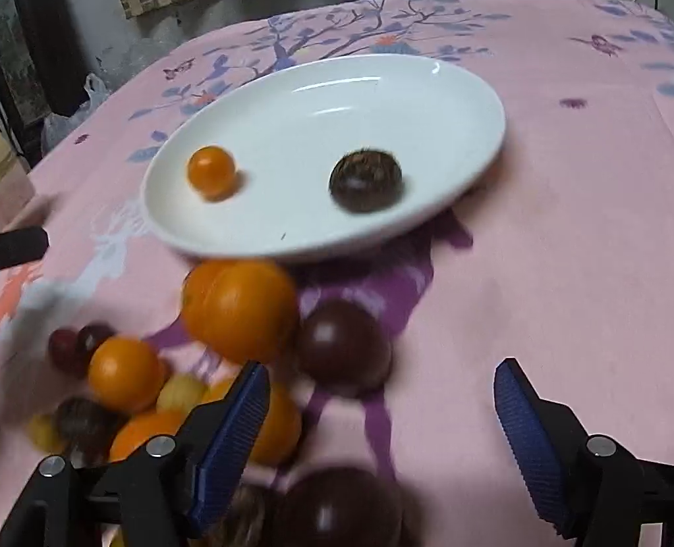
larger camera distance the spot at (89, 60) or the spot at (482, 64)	The spot at (89, 60)
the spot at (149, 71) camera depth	617 mm
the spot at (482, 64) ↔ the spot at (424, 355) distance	319 mm
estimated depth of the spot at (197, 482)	70 mm
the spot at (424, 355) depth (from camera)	168 mm
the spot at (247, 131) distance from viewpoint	333 mm
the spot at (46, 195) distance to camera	403 mm
